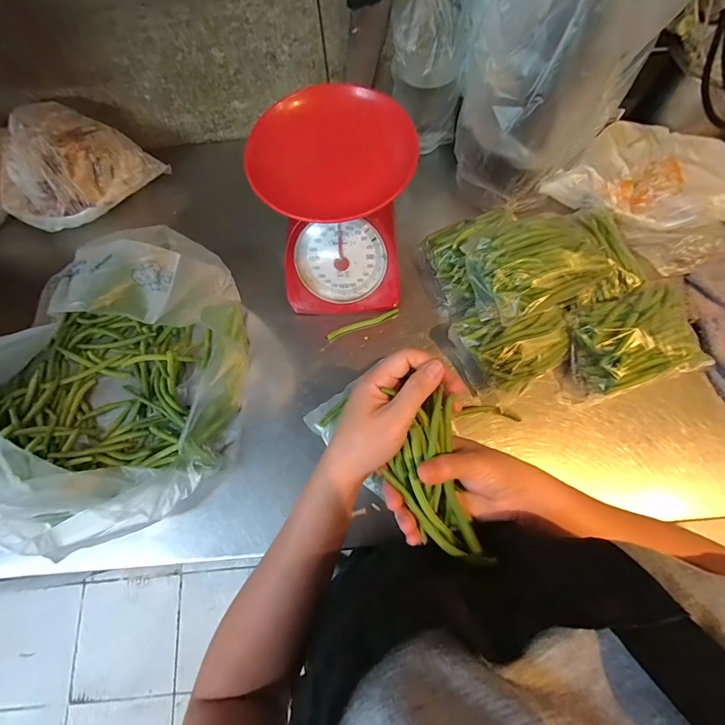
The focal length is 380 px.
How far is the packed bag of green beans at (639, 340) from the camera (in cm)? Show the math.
Endpoints: (568, 386), (701, 345)
True span ≈ 15.1 cm
Apparent span = √((701 - 568)² + (386 - 345)²) = 139 px
Distance from the camera = focal length × true span / apparent span = 380 × 15.1 / 139 = 41.3 cm
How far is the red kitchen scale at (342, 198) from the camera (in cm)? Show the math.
Endpoints: (334, 82), (333, 315)
True span ≈ 25.0 cm
Apparent span = √((334 - 333)² + (315 - 82)²) = 233 px
Distance from the camera = focal length × true span / apparent span = 380 × 25.0 / 233 = 40.8 cm
